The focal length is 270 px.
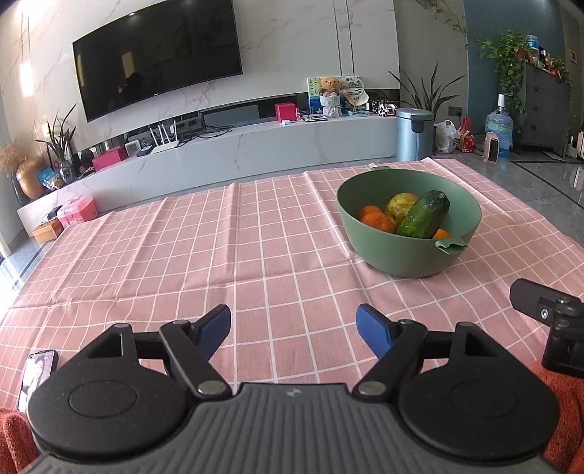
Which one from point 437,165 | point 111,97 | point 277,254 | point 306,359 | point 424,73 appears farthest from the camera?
point 424,73

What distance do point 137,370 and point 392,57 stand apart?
2.26m

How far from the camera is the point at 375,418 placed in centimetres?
5.0

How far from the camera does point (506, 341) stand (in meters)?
0.21

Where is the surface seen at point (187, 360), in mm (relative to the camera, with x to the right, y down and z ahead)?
(-31, 34, 71)

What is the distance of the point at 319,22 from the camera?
140.4 centimetres

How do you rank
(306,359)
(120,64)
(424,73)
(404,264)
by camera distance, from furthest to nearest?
(424,73) → (120,64) → (404,264) → (306,359)

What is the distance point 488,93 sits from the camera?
1.78 meters

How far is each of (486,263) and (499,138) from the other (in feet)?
7.31

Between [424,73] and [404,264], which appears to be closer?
[404,264]

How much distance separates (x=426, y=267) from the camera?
0.28 meters

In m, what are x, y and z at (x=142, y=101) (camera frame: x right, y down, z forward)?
(-1.068, -1.017, 1.518)

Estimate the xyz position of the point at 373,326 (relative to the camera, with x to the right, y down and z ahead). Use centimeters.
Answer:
(3.6, 3.7, 11.4)

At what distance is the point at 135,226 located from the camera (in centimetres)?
51.9

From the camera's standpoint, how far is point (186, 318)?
0.30 m

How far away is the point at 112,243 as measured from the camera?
0.47m

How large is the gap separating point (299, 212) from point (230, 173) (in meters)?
1.37

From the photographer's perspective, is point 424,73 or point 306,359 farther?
point 424,73

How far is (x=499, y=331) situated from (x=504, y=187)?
1.65m

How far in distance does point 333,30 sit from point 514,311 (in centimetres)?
198.7

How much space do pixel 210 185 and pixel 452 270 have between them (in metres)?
1.65

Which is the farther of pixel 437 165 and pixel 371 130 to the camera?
pixel 371 130

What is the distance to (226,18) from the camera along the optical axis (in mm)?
1228
